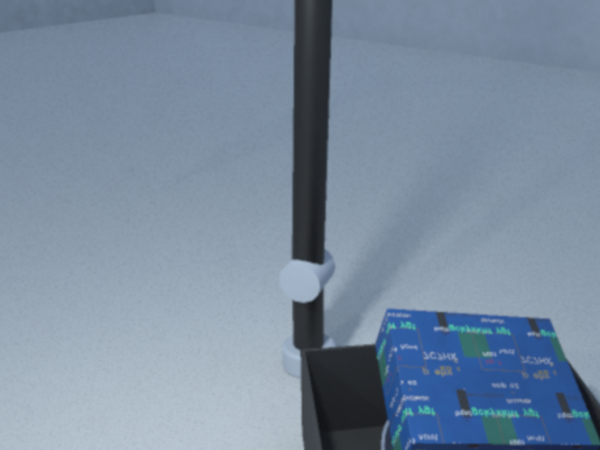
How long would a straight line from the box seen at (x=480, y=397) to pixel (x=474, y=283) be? 1.9 ft.
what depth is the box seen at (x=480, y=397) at 2.3 ft.
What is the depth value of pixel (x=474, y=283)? 4.1 ft.
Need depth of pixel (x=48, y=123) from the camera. 7.1 ft.
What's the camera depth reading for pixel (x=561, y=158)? 6.2 ft.
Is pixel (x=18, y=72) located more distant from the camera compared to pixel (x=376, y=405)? Yes.
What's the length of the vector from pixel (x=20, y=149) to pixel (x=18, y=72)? 3.0 ft.
